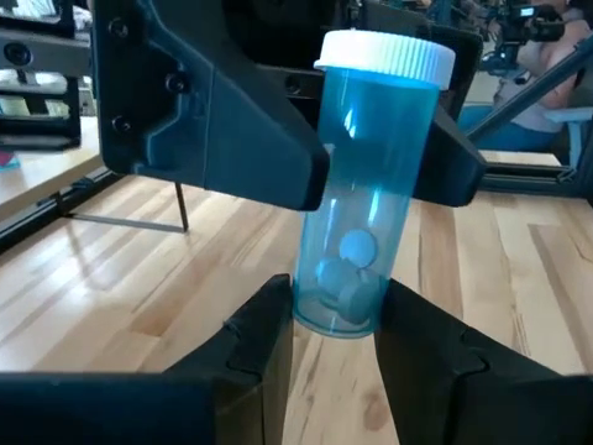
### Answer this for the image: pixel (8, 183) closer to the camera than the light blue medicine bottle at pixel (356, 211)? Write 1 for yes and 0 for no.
0

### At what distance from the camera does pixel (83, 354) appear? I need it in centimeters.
About 34.6 centimetres

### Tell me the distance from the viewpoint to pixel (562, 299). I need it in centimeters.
About 38.0 centimetres

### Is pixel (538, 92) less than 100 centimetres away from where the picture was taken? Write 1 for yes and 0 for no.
1

